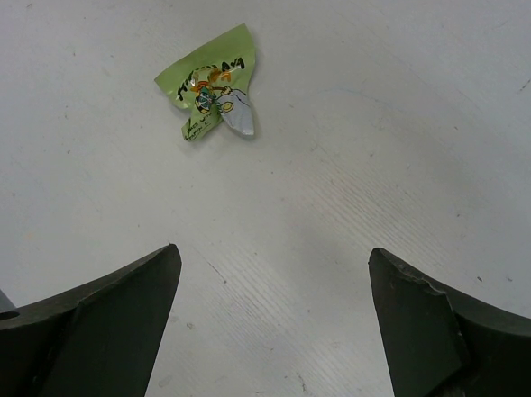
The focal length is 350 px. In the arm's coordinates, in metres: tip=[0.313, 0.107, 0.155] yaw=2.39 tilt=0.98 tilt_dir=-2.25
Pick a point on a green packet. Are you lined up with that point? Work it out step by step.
Green packet: pixel (207, 81)
Going straight down, the gripper lands at: (298, 251)
Gap right in the image ~ -0.067 m
Gap up in the image ~ 0.129 m
Image right, in the arm's axes = (cos(yaw), sin(yaw)) = (cos(2.39), sin(2.39)) = (-0.731, 0.683)
Image up, in the arm's axes = (-sin(yaw), cos(yaw)) = (-0.683, -0.731)
Move = gap right * image right + gap up * image up = -0.067 * (-0.731, 0.683) + 0.129 * (-0.683, -0.731) = (-0.039, -0.140) m
Target = tip + move = (0.313, 0.107) + (-0.039, -0.140) = (0.274, -0.033) m
Distance to move = sqrt((-0.039)**2 + (-0.140)**2) = 0.145 m
Lined up (within 0.02 m)? 0.145 >= 0.02, so no
